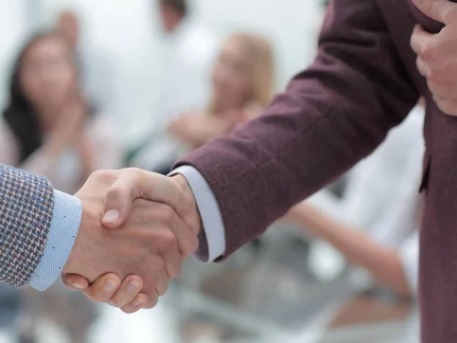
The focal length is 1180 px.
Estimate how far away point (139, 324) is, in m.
2.323
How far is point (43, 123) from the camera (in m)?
3.024
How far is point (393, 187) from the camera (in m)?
2.301
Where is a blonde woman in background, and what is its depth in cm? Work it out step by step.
Position in the image: (226, 101)
Endpoints: (152, 168), (270, 45)
Span in the image = sqrt((270 - 152)^2 + (168 - 45)^2) = 170 px
Physical span: about 43.1 cm
Depth = focal length * physical span / span in the image = 1180 * 43.1 / 170 = 299.2 cm
